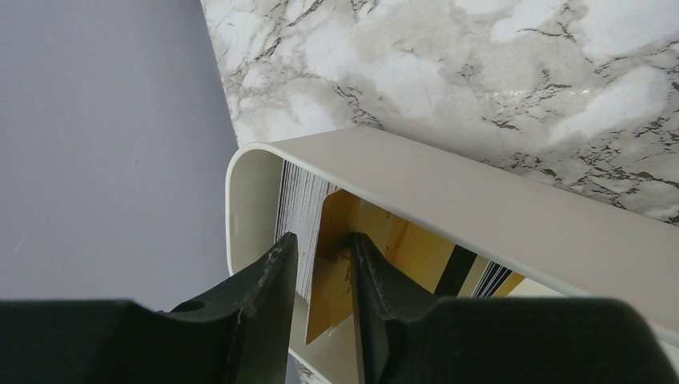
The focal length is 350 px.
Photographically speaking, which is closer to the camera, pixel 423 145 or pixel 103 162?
pixel 423 145

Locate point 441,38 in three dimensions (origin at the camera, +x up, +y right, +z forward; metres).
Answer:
(0.075, 0.047, 0.163)

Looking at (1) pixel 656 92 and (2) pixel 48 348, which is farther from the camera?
(1) pixel 656 92

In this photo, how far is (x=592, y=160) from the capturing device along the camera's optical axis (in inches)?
5.47

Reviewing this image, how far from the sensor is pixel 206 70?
1.036 ft

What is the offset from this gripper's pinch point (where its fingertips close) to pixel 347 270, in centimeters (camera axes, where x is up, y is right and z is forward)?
(-1.4, 0.9, 0.5)

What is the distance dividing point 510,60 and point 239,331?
15.0 cm

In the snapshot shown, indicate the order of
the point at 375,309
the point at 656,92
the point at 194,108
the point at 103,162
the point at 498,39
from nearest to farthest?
1. the point at 375,309
2. the point at 656,92
3. the point at 498,39
4. the point at 103,162
5. the point at 194,108

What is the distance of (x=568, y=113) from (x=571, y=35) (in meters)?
0.029

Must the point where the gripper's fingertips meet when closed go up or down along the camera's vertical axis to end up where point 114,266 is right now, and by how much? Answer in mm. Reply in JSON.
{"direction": "down", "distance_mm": 34}

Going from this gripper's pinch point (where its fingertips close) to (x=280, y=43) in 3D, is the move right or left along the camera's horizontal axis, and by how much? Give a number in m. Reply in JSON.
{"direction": "left", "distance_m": 0.034}

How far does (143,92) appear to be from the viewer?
0.909 feet

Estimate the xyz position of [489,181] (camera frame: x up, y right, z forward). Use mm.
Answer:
(6, 61, 144)

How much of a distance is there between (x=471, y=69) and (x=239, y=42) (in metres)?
0.173

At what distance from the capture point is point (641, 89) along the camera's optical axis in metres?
0.124

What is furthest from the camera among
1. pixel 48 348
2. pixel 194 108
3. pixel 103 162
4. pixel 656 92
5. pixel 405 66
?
pixel 194 108

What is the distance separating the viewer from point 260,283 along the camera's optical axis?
8.9 cm

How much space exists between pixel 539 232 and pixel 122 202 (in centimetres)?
27.8

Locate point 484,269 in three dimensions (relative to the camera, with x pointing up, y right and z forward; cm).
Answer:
(-3.4, 6.6, 16.2)

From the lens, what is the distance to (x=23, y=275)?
220 mm

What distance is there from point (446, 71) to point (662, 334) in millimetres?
129

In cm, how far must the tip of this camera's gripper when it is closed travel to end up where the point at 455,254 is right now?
6.7

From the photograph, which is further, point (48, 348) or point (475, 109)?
point (475, 109)

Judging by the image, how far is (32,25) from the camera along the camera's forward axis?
0.228 m

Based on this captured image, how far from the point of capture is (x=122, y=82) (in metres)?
0.266

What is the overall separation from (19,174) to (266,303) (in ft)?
0.784

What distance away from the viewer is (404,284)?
88 mm
